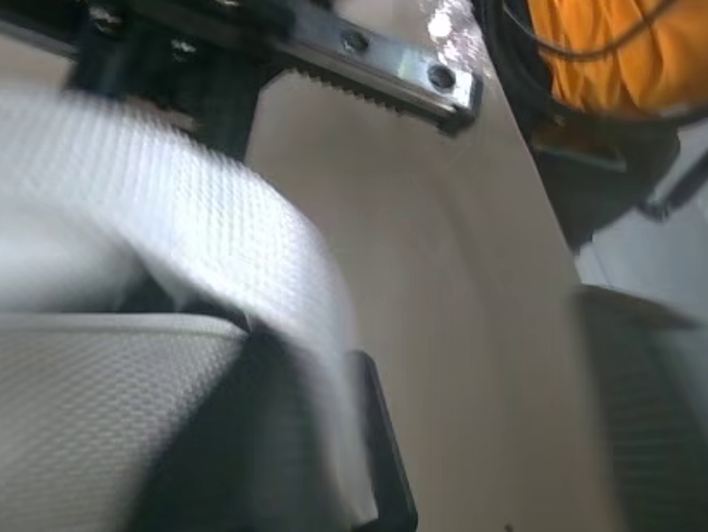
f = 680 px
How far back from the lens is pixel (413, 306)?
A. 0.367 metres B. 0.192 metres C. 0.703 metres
B. 0.192 metres
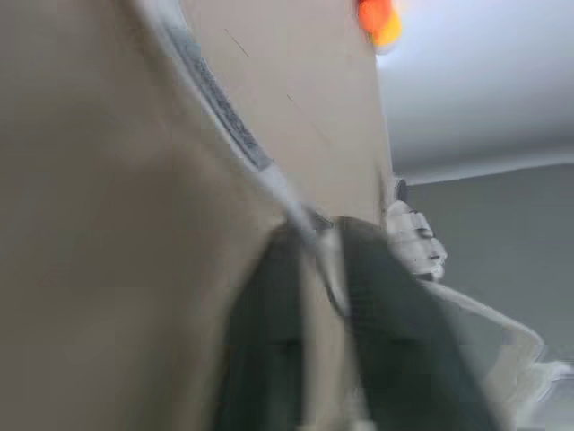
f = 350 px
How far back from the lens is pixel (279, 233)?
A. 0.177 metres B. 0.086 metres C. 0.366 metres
B. 0.086 metres
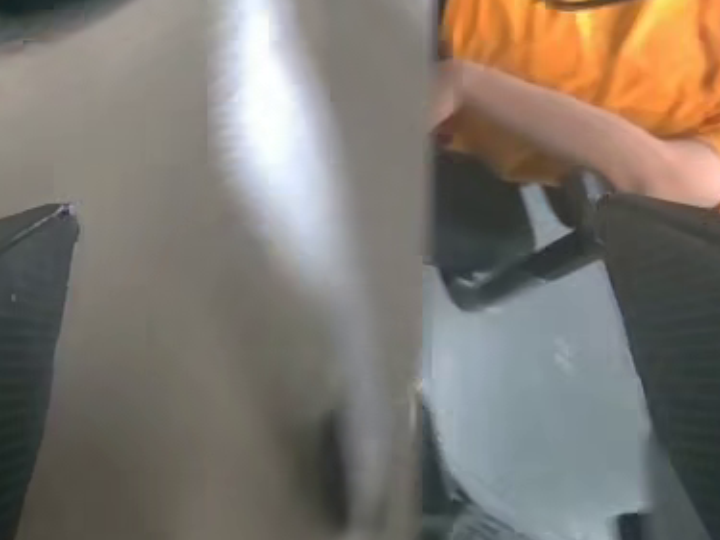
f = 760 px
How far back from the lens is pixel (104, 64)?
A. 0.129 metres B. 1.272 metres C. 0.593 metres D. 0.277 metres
A. 0.129 metres
